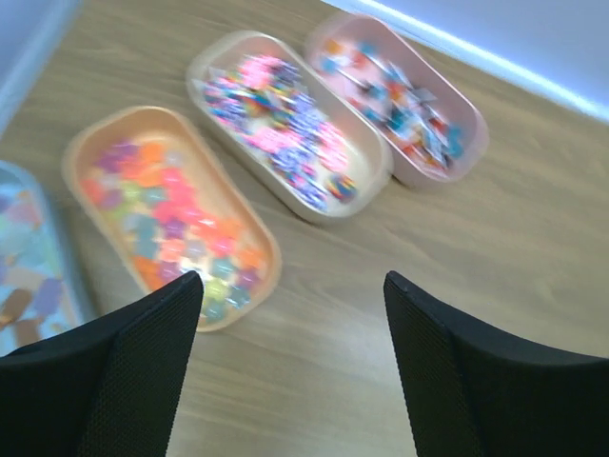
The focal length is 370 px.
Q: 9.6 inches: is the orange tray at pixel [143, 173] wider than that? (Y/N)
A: N
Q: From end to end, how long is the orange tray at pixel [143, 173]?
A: My estimate is 7.7 inches.
